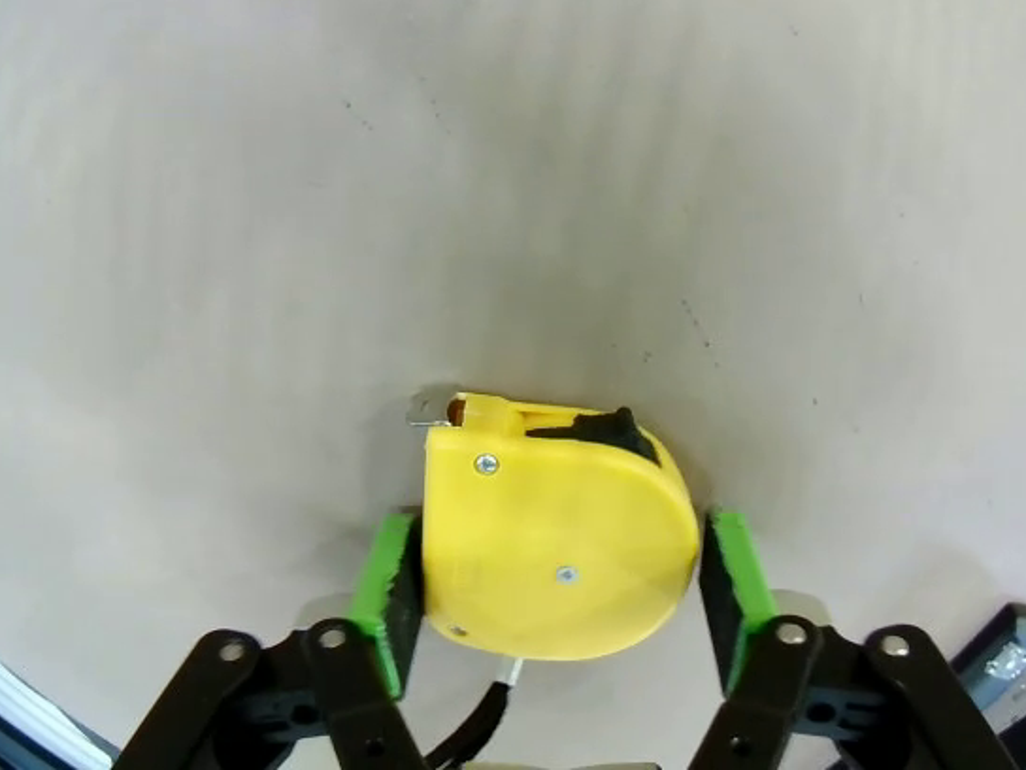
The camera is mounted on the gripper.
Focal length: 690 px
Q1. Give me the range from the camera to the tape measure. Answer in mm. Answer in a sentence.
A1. The distance between the lens and the tape measure is 123 mm.

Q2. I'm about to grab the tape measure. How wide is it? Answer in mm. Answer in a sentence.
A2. For the tape measure, the width is 52 mm.

